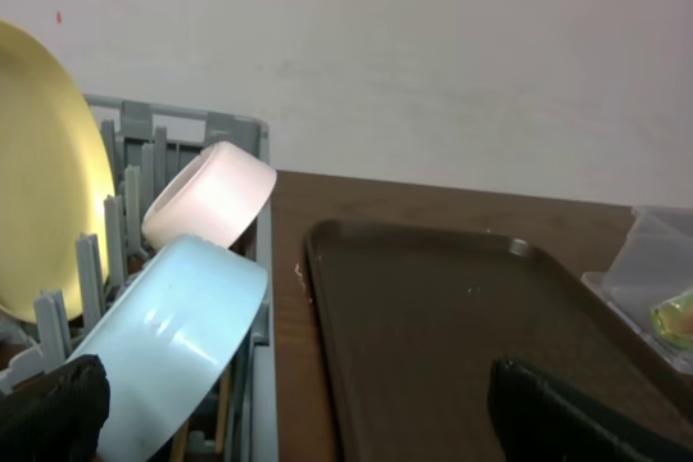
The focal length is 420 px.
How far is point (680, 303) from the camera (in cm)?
38.4
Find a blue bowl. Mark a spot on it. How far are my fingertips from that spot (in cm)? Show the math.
Where the fingertips would meet: at (290, 379), depth ≈ 9.5 cm
Blue bowl: at (170, 347), depth ≈ 15.8 cm
Ahead = object depth − fingertip depth = 15.8 − 9.5 = 6.3 cm
Right of the fingertips ≈ -4.6 cm
Down from the fingertips ≈ 1.0 cm
Total distance = √(ahead² + right² + down²) = √(6.3² + (-4.6)² + 1.0²) = 7.9 cm
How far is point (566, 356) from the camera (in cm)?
35.8
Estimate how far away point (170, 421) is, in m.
0.15
